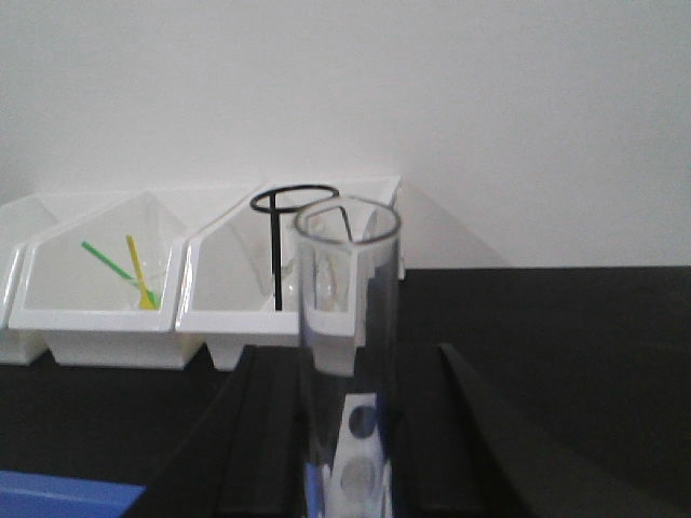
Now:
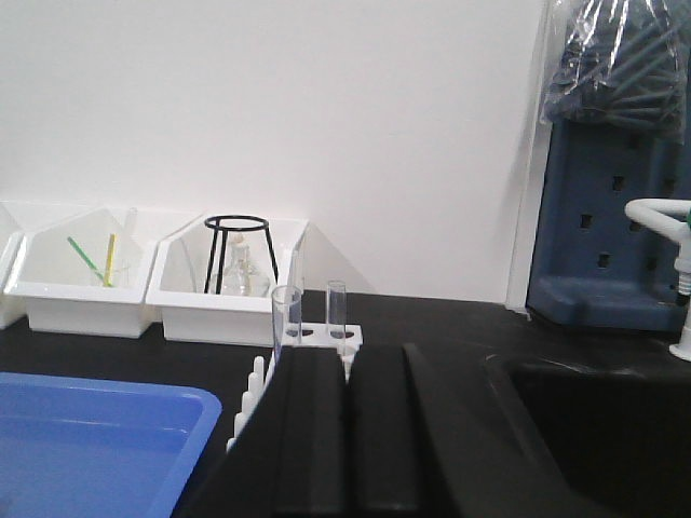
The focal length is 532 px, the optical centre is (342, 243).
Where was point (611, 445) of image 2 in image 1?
out of view
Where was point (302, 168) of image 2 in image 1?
[384, 104]
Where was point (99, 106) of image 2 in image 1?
[116, 61]
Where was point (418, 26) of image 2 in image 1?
out of view
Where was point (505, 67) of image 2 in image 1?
out of view
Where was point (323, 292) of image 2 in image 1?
[432, 273]
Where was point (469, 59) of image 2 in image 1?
out of view
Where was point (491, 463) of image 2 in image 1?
on the gripper
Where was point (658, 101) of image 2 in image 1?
out of view
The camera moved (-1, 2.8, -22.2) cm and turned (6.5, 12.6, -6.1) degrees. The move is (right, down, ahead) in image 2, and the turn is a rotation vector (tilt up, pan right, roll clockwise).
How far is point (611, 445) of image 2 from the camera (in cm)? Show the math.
In image 1: out of view, so can't triangulate
Depth by eye: about 62.7 cm
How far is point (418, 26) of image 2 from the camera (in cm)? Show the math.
In image 1: out of view, so can't triangulate
Depth by eye: about 73.1 cm
